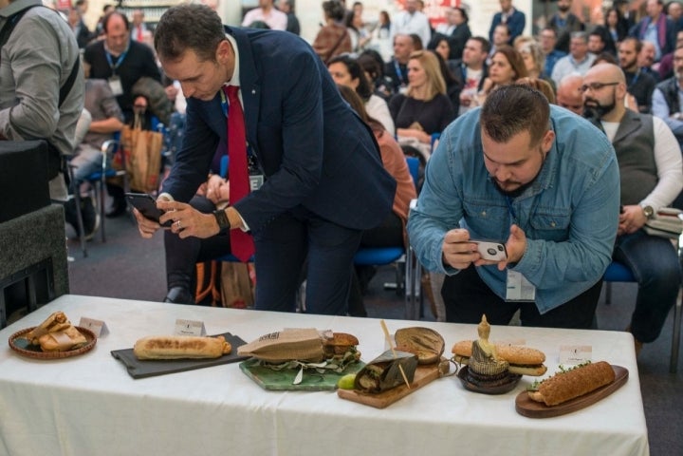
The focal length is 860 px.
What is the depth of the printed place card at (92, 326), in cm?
208.8
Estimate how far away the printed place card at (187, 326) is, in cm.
204.1
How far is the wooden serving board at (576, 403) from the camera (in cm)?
164.7
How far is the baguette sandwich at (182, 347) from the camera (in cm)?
189.8
